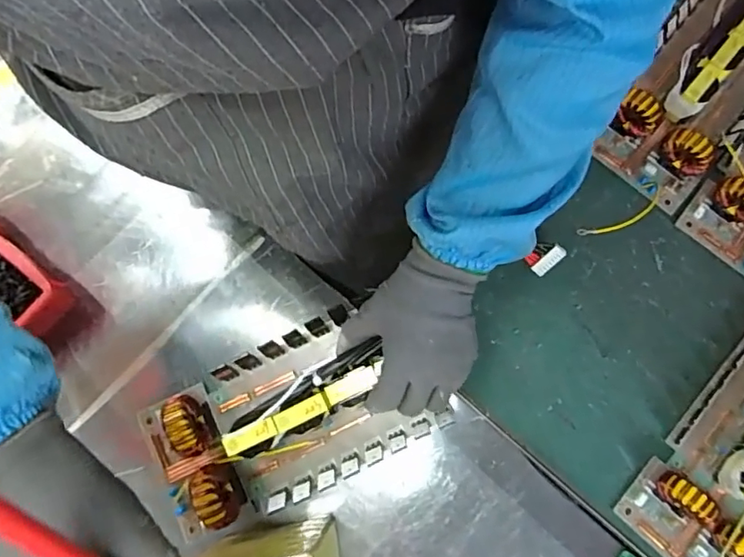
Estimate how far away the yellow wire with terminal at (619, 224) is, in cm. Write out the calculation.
Opposite edges: (577, 234), (664, 189)
Actual size ~ 9.4 cm
Apparent size = sqrt((664 - 577)**2 + (234 - 189)**2) = 98 px
Focal length ~ 550 px
Depth = focal length * actual size / apparent size = 550 * 9.4 / 98 = 52.8 cm
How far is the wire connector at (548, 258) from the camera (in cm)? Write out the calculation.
Opposite edges: (531, 270), (560, 246)
Actual size ~ 3.7 cm
Apparent size = sqrt((560 - 531)**2 + (270 - 246)**2) = 38 px
Depth = focal length * actual size / apparent size = 550 * 3.7 / 38 = 53.6 cm
